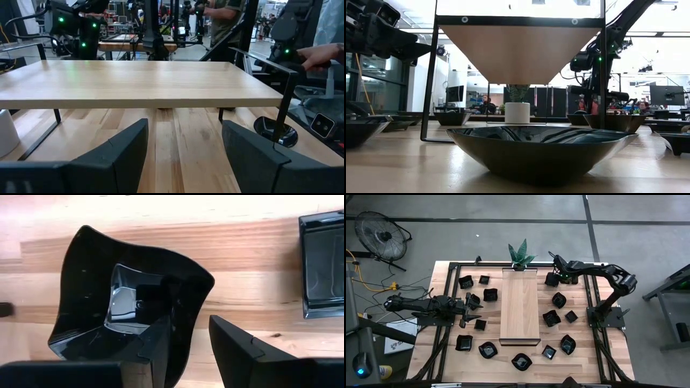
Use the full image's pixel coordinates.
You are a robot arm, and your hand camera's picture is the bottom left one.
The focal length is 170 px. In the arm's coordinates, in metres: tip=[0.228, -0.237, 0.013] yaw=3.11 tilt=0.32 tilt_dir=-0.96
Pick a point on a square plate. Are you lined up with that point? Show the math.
Square plate: at (322, 264)
Where the gripper would land: (192, 313)
Offset right in the image ≈ 0.082 m
Offset up in the image ≈ 0.036 m
Image right, in the arm's axes = (cos(yaw), sin(yaw)) = (cos(3.11), sin(3.11)) = (-1.000, 0.032)
Image up, in the arm's axes = (-sin(yaw), cos(yaw)) = (-0.032, -1.000)
Move = offset right * image right + offset up * image up = 0.082 * (-1.000, 0.032) + 0.036 * (-0.032, -1.000) = (-0.083, -0.033) m
New position = tip + move = (0.228, -0.237) + (-0.083, -0.033) = (0.145, -0.270) m
Length of the move = sqrt((-0.083)^2 + (-0.033)^2) = 0.089 m
Lined up (within 0.02 m)? 0.089 >= 0.02, so no
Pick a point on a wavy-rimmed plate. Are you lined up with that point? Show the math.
Wavy-rimmed plate: at (102, 297)
Where the gripper would land: (192, 313)
Offset right in the image ≈ -0.070 m
Offset up in the image ≈ 0.011 m
Image right, in the arm's axes = (cos(yaw), sin(yaw)) = (cos(3.11), sin(3.11)) = (-1.000, 0.032)
Image up, in the arm's axes = (-sin(yaw), cos(yaw)) = (-0.032, -1.000)
Move = offset right * image right + offset up * image up = -0.070 * (-1.000, 0.032) + 0.011 * (-0.032, -1.000) = (0.070, -0.013) m
New position = tip + move = (0.228, -0.237) + (0.070, -0.013) = (0.298, -0.250) m
Length of the move = sqrt(0.070^2 + (-0.013)^2) = 0.071 m
Lined up (within 0.02 m)? 0.071 >= 0.02, so no
